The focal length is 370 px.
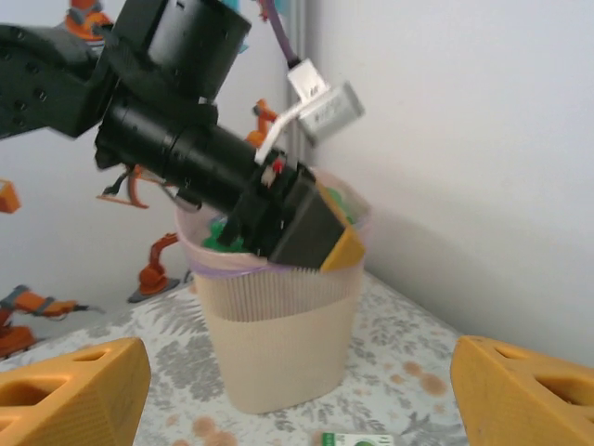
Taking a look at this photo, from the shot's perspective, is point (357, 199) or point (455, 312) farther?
point (455, 312)

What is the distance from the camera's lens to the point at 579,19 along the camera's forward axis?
0.458 metres

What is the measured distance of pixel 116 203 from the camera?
28.74 inches

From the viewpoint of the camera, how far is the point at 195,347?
26.04 inches

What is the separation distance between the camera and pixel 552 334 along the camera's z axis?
0.592 m

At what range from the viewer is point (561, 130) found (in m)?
0.504

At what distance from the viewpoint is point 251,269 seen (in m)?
0.394

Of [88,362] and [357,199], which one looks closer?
[88,362]

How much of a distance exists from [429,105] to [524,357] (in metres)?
0.657

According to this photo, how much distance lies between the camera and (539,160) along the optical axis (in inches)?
21.10

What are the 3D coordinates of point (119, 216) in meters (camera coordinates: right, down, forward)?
(-0.364, -0.013, 0.742)

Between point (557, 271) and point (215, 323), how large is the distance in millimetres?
517

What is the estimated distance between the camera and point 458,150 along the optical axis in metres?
0.638

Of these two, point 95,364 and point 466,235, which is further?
point 466,235

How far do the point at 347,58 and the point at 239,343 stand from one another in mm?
627

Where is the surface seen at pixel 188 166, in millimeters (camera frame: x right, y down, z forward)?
(-74, -38, 248)

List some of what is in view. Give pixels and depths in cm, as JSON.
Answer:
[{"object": "pinkish liner", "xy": [196, 249], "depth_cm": 39.4}, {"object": "bin", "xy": [279, 353], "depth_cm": 47.9}]

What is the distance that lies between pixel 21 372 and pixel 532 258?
26.43 inches
